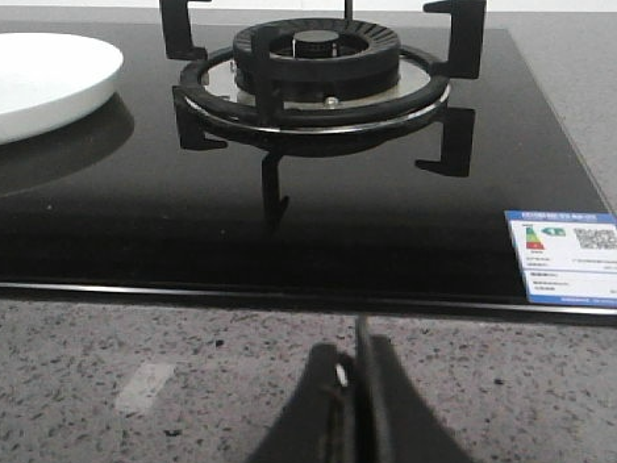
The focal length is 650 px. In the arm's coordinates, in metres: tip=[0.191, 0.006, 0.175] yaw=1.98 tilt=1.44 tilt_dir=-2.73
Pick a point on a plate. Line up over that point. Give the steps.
Plate: pixel (42, 67)
Going straight down, the gripper lands: below the picture
Gap right in the picture ≈ -0.211 m
Gap up in the picture ≈ 0.353 m
Picture right, in the arm's axes = (cos(yaw), sin(yaw)) = (cos(1.98), sin(1.98)) = (-0.398, 0.917)
Picture up, in the arm's axes = (-sin(yaw), cos(yaw)) = (-0.917, -0.398)
Move = gap right · picture right + gap up · picture up = -0.211 · (-0.398, 0.917) + 0.353 · (-0.917, -0.398) = (-0.240, -0.334) m
New position = tip + move = (0.191, 0.006) + (-0.240, -0.334) = (-0.049, -0.328) m
Distance to move = √((-0.240)² + (-0.334)²) = 0.411 m
Lined up before the move (within 0.02 m)? 0.411 ≥ 0.02, so no
